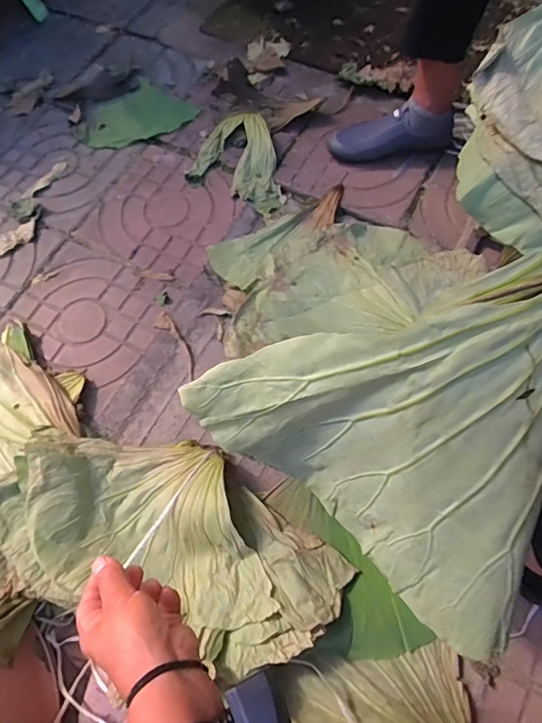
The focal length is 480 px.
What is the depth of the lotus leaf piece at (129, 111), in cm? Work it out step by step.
Opposite edges: (82, 142), (178, 98)
Physical span ≈ 25.3 cm
Span in the image = sqrt((178 - 82)^2 + (142 - 98)^2) = 106 px
Depth = focal length * physical span / span in the image = 480 * 25.3 / 106 = 114.6 cm
